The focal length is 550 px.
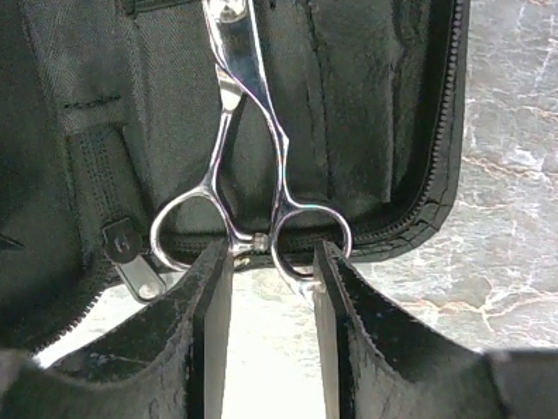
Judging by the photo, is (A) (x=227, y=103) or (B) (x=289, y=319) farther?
(B) (x=289, y=319)

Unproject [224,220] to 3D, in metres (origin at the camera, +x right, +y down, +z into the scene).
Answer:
(-0.016, 0.003, 0.162)

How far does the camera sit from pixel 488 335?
181 millimetres

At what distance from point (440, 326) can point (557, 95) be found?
0.08 metres

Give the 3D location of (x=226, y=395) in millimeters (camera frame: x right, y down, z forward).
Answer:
(-18, 64, 193)

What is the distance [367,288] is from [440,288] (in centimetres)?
7.3

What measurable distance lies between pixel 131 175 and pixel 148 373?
0.10 m

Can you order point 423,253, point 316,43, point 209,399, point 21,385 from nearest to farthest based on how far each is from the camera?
point 21,385 → point 209,399 → point 316,43 → point 423,253

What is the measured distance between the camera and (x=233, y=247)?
0.17 m

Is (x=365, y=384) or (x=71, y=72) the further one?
(x=71, y=72)

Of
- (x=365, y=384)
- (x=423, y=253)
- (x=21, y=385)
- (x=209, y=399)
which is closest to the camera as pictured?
(x=21, y=385)

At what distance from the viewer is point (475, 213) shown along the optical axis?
6.43 inches

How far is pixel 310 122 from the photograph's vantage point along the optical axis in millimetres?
150

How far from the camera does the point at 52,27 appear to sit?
0.14 metres

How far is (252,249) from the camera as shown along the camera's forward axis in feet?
0.54

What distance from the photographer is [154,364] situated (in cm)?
7.3

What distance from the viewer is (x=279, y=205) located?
6.19 inches

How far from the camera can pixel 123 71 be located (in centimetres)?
14.5

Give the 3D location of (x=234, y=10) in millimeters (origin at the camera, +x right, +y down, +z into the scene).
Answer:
(-11, -50, 135)

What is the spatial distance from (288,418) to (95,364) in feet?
0.45

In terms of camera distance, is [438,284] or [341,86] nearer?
[341,86]

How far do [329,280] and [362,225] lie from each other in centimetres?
4.9

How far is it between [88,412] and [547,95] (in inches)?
5.65
